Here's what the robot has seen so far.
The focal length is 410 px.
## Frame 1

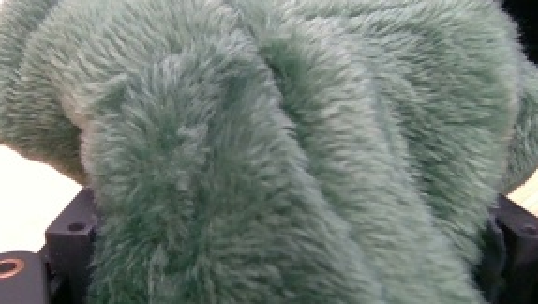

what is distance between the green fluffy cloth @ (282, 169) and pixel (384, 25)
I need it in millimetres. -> Approx. 34 mm.
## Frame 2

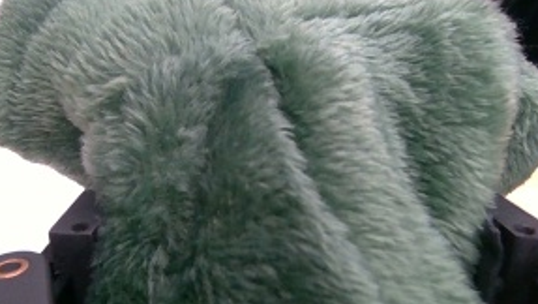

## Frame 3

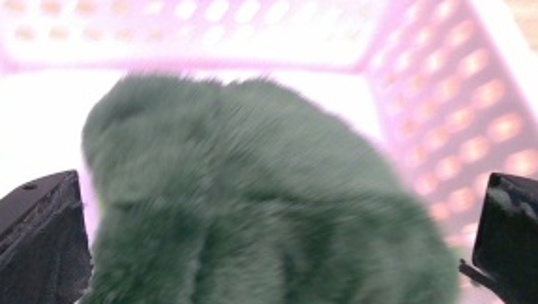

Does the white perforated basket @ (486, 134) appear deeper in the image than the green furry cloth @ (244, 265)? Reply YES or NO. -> YES.
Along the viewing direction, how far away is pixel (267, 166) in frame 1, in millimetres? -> Approx. 62 mm.
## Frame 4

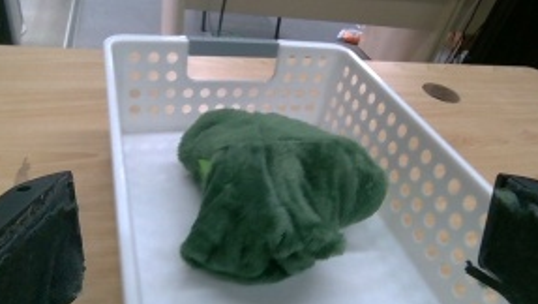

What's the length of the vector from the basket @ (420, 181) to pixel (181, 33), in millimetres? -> Approx. 1541 mm.
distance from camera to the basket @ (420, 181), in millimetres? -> Approx. 291 mm.
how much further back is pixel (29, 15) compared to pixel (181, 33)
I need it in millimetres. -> Approx. 418 mm.
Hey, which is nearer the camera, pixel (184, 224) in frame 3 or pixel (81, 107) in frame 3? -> Pixel (184, 224) in frame 3.
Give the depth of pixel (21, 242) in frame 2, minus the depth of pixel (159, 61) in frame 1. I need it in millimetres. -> 142 mm.
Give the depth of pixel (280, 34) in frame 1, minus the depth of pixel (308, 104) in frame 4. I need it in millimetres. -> -327 mm.
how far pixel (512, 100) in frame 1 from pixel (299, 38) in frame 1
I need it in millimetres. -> Approx. 40 mm.
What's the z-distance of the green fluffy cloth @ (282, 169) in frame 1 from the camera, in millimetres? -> Approx. 61 mm.
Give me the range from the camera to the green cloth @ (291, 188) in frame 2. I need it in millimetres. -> Approx. 61 mm.
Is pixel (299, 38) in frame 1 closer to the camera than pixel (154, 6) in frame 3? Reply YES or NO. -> YES.
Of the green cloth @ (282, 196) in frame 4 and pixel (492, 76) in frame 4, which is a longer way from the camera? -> Pixel (492, 76) in frame 4.
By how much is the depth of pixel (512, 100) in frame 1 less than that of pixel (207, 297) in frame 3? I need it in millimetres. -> 26 mm.
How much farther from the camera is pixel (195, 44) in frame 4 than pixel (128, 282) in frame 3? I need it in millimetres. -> 228 mm.
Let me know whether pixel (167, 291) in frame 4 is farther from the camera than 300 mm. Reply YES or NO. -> NO.
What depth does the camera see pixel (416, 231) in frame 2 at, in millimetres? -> Approx. 63 mm.
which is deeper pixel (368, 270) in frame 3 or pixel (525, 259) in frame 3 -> Pixel (368, 270) in frame 3.
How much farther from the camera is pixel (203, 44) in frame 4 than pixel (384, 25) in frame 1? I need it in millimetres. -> 259 mm.
